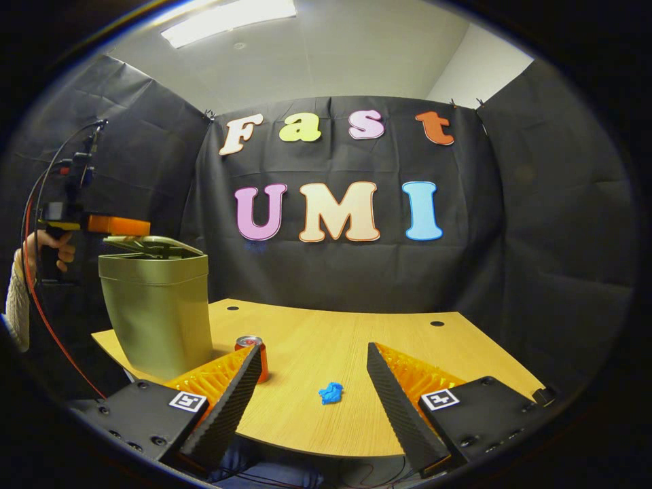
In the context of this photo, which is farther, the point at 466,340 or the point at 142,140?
the point at 142,140

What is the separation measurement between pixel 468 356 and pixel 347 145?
1127mm

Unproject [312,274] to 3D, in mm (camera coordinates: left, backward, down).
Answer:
(58, -1001, 152)

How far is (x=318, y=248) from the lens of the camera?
39.61 inches

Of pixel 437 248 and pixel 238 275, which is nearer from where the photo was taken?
pixel 437 248

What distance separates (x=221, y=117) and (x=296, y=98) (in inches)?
23.16

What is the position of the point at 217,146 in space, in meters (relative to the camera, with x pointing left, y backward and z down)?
(0.689, -1.228, -0.762)

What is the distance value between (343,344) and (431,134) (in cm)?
117.6

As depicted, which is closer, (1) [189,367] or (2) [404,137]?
(1) [189,367]

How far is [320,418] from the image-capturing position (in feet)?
0.814

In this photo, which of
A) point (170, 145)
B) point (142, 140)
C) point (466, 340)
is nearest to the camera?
point (466, 340)

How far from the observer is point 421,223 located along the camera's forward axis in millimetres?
920

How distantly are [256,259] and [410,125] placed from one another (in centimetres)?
115.4

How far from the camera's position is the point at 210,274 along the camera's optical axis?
3.713 ft

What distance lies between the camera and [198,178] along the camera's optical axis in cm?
119.8

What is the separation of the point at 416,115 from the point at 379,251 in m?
0.924

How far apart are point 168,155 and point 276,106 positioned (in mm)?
777

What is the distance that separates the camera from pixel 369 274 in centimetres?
94.9

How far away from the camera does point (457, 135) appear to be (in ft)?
3.024

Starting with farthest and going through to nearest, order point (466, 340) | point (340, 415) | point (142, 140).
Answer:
1. point (142, 140)
2. point (466, 340)
3. point (340, 415)

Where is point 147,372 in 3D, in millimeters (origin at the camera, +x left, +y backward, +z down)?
(351, -258, 280)

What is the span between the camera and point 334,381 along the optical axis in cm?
37.5

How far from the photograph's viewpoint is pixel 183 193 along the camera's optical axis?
1.185 m
